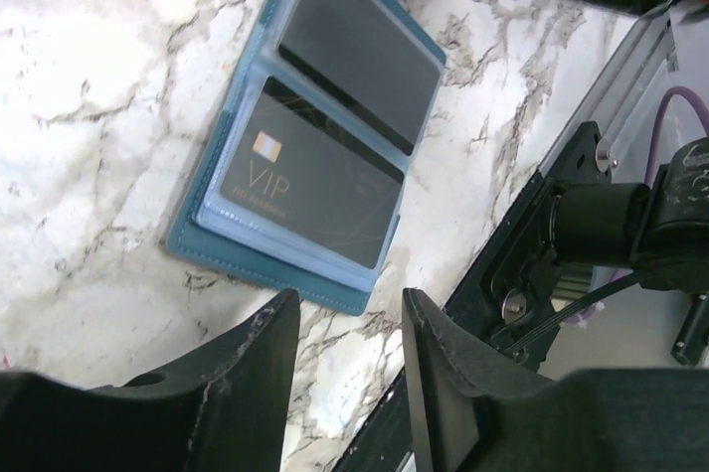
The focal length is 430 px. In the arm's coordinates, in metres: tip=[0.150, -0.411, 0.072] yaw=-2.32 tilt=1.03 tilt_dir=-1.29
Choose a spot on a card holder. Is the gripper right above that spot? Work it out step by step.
Card holder: pixel (285, 221)
Where the gripper would land: (281, 283)
Error right in the picture ≈ 0.000 m
Error up in the picture ≈ 0.027 m
Picture right, in the arm's axes = (cos(yaw), sin(yaw)) = (cos(-2.32), sin(-2.32)) = (-0.681, -0.732)
Picture up, in the arm's axes = (-sin(yaw), cos(yaw)) = (0.732, -0.681)
Move = error right × picture right + error up × picture up = 0.000 × (-0.681, -0.732) + 0.027 × (0.732, -0.681) = (0.020, -0.018) m
New position = tip + move = (0.150, -0.411) + (0.020, -0.018) = (0.170, -0.429) m
Length of the move = √(0.020² + (-0.018)²) = 0.027 m
Lined up (within 0.02 m)? 0.027 ≥ 0.02, so no
